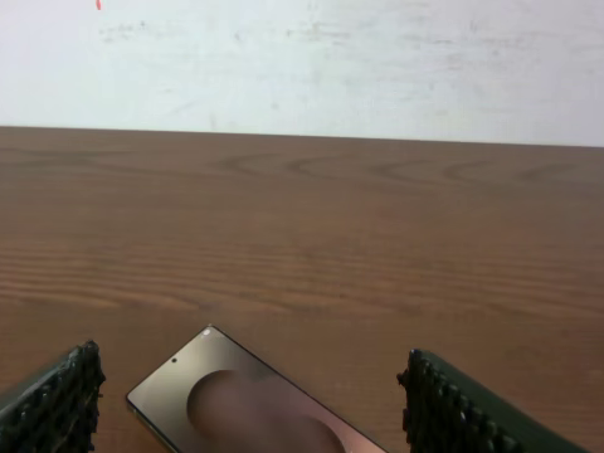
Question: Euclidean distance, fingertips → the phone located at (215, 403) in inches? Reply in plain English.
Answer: The straight-line distance between the gripper tips and the phone located at (215, 403) is 6.8 in.

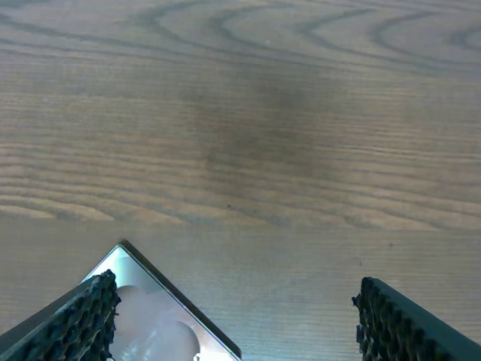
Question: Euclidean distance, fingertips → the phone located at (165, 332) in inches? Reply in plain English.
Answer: The straight-line distance between the gripper tips and the phone located at (165, 332) is 9.5 in.

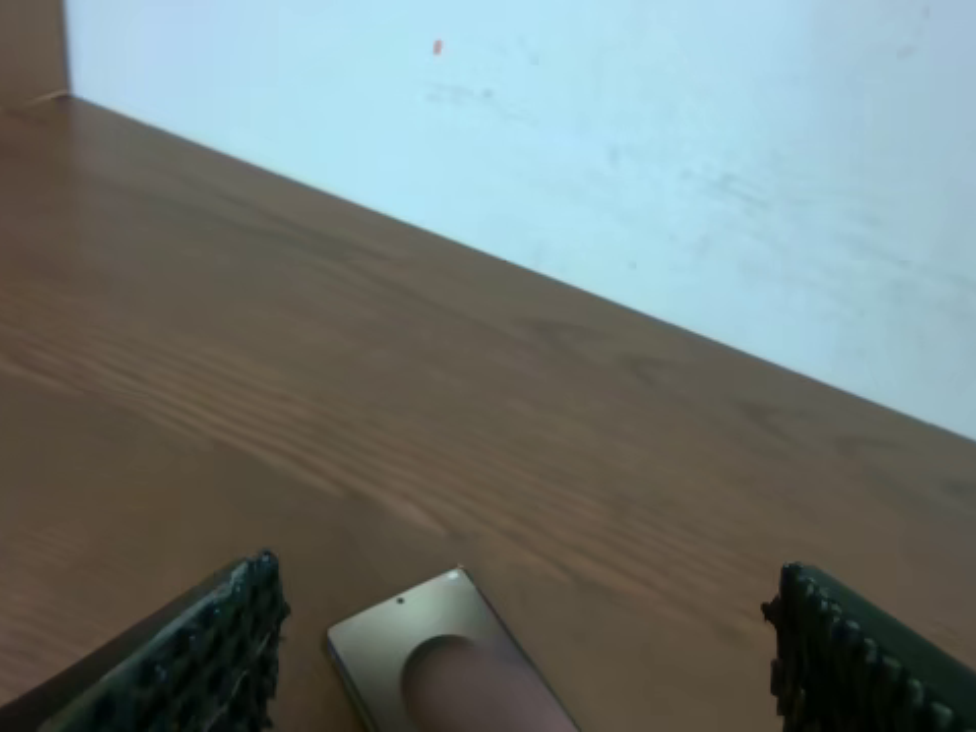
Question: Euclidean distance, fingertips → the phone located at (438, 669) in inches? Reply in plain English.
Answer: The straight-line distance between the gripper tips and the phone located at (438, 669) is 8.9 in.

